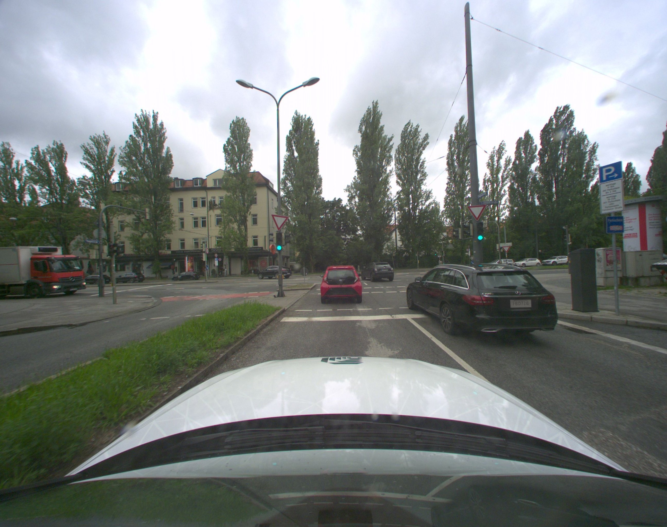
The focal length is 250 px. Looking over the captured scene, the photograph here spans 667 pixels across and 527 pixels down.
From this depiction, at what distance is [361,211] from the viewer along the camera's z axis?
40.1m

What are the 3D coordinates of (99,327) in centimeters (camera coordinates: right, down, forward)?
(-678, 185, 709)

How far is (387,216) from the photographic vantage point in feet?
138

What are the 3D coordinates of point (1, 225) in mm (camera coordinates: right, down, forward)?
(-56571, -6017, 41980)

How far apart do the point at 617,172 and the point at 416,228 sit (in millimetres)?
44598

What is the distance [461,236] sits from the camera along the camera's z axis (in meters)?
13.4

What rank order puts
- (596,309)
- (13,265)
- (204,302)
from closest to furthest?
(596,309)
(204,302)
(13,265)

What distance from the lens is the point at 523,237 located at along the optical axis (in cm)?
5140

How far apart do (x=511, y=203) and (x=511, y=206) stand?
0.57 metres

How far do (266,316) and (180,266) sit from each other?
5583cm

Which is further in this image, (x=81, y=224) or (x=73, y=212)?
(x=73, y=212)

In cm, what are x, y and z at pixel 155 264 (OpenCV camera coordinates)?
(-3272, 43, 4460)

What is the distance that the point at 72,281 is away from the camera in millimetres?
19009

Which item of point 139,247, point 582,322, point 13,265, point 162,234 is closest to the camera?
point 582,322

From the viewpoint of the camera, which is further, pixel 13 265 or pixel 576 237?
pixel 576 237

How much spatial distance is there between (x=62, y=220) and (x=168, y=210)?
1816cm

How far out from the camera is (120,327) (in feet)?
22.7

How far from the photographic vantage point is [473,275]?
470cm

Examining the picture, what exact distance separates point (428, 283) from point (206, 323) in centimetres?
543

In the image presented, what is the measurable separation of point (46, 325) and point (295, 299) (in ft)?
24.6

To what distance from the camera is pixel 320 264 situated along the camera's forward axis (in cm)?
5232

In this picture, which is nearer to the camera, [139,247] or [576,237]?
[139,247]

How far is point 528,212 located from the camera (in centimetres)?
4773
